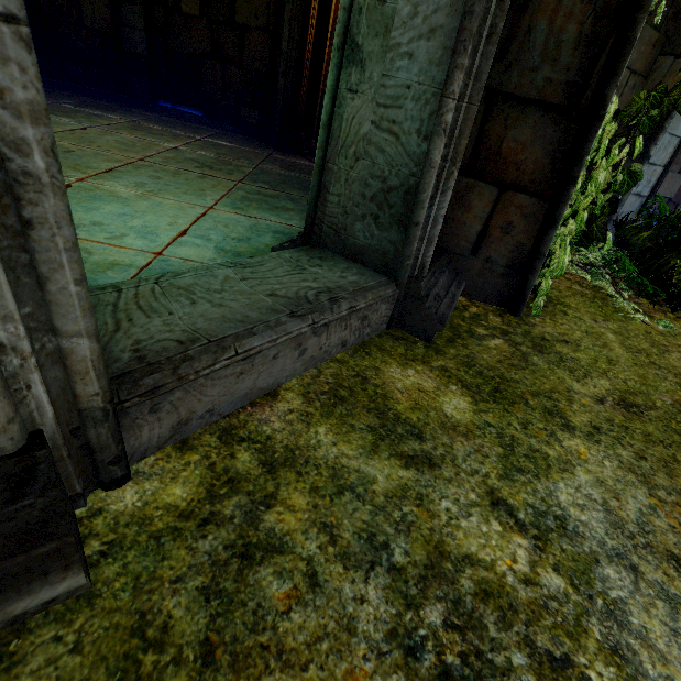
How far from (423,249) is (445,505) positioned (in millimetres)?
1413

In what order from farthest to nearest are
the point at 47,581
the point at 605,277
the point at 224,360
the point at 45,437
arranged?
1. the point at 605,277
2. the point at 224,360
3. the point at 45,437
4. the point at 47,581

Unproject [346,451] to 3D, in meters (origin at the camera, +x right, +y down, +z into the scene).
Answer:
(0.02, 0.46, 1.44)

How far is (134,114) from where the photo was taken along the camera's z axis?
619 cm

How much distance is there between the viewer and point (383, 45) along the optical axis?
169cm

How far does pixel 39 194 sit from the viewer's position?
0.66 meters

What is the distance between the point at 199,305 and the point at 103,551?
90 centimetres

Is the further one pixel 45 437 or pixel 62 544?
pixel 45 437

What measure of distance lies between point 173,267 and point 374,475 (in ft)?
5.79

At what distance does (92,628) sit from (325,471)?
2.49 ft

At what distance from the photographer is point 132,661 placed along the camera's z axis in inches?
32.4

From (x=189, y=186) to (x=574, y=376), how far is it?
3804 millimetres

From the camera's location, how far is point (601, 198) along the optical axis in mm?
2468

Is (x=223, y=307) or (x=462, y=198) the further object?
(x=462, y=198)

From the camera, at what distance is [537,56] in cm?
210

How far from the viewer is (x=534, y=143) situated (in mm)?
2298

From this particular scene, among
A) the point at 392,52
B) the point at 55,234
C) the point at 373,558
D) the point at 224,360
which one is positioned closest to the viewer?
the point at 55,234

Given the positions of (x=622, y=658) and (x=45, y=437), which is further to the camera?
(x=622, y=658)

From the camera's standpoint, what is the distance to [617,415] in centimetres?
200

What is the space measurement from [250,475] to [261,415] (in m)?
0.29

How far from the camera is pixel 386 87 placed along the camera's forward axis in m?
1.75

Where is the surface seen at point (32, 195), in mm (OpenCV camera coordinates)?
(-574, -270, 656)

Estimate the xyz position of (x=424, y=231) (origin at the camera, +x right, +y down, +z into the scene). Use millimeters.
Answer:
(484, -628, 2037)
